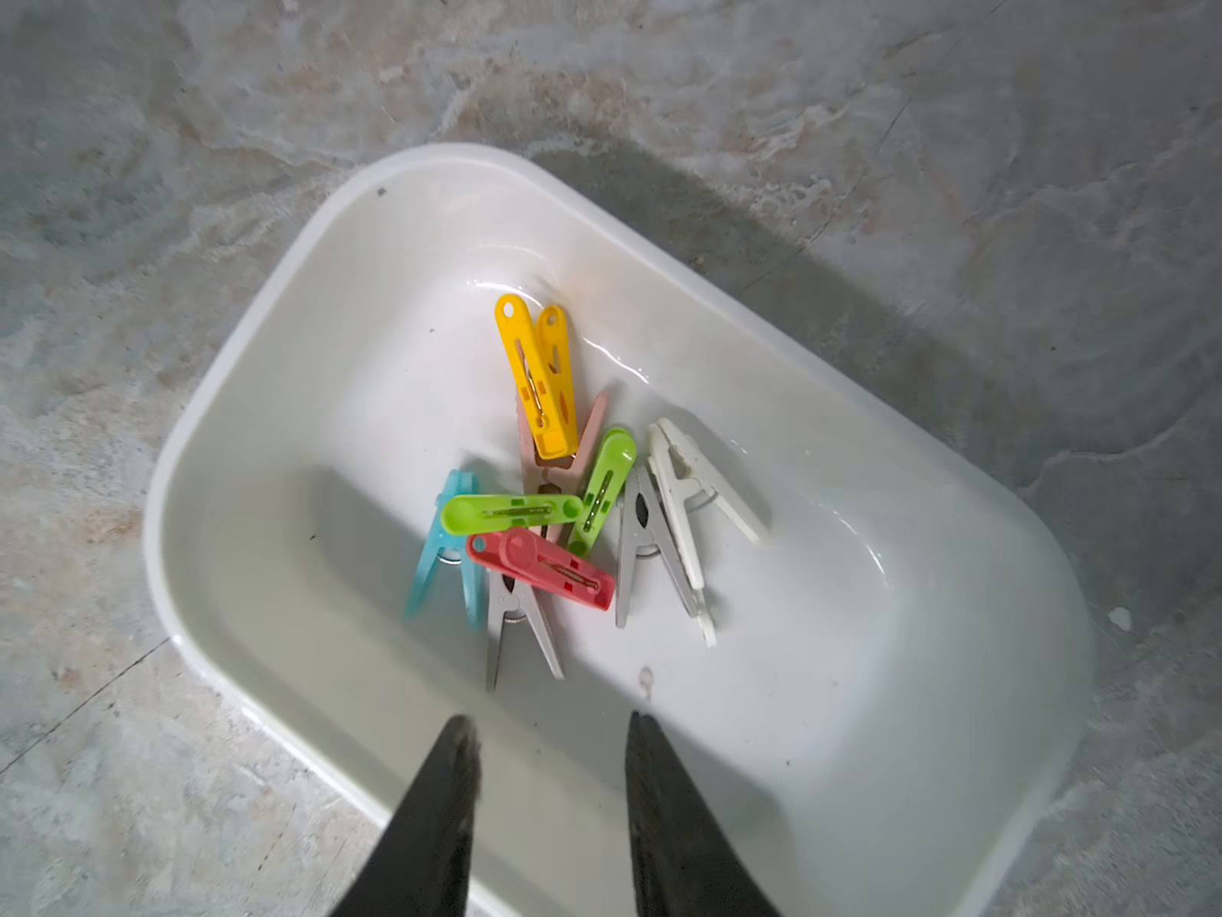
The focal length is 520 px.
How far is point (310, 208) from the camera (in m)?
0.217
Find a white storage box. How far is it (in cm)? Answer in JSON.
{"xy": [286, 380], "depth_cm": 17.1}
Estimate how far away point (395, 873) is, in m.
0.062
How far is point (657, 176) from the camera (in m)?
0.214
